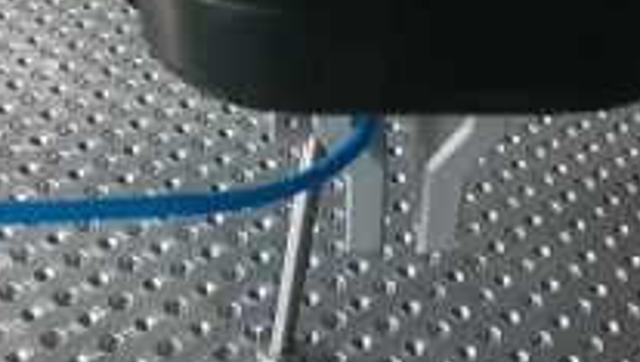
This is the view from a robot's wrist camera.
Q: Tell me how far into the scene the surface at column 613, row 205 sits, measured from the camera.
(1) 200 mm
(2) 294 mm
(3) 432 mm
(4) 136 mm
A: 3
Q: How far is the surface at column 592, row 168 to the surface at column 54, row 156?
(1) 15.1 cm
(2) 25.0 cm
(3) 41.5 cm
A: 2
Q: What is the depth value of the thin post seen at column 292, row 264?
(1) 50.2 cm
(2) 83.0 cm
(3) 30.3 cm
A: 3
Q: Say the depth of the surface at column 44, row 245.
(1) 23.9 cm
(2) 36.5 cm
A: 2
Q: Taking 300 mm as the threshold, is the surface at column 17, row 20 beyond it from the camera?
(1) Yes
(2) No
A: 1
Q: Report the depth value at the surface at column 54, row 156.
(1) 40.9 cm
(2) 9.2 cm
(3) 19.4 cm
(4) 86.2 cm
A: 1
